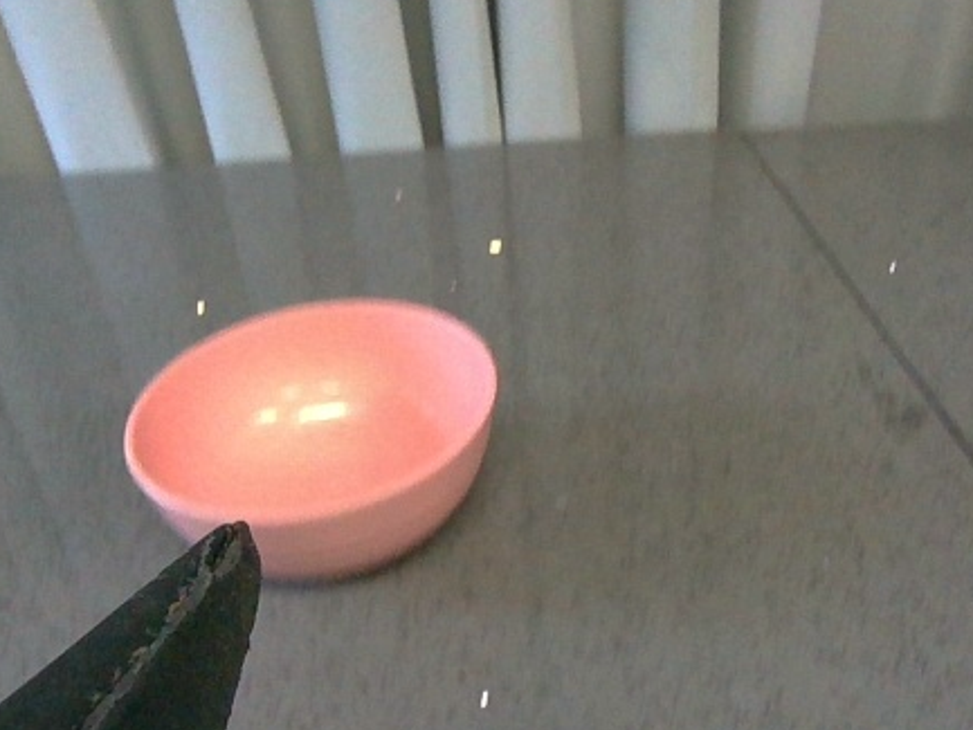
Measured from the fingertips, the bowl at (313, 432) is 30 cm away.
